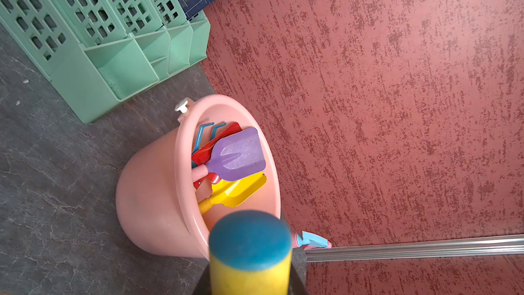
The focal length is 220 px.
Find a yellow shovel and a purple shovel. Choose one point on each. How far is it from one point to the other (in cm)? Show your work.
Yellow shovel: pixel (230, 192), depth ~ 37.6 cm
Purple shovel: pixel (236, 160), depth ~ 36.2 cm
Offset across the image ~ 5.4 cm
Depth offset = 37.6 - 36.2 = 1.4 cm
Straight-line distance = sqrt(offset across the image**2 + depth offset**2) = sqrt(5.4**2 + 1.4**2) = 5.6 cm
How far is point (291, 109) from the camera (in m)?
0.61
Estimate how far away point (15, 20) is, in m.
0.26
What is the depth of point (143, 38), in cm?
34.3
